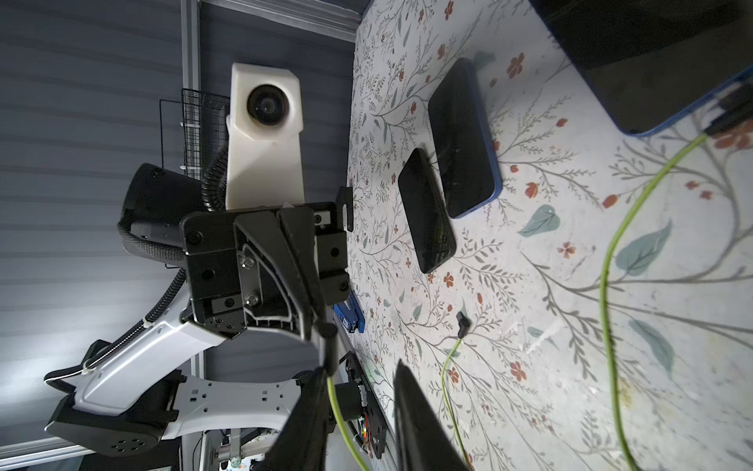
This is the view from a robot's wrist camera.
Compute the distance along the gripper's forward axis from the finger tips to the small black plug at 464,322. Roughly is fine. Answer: around 14 centimetres
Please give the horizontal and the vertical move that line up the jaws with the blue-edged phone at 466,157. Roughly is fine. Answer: 10 centimetres to the right, 3 centimetres up
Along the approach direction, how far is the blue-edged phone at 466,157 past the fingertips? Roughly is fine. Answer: around 20 centimetres
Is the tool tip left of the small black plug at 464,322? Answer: yes
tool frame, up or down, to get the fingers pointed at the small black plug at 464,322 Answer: down
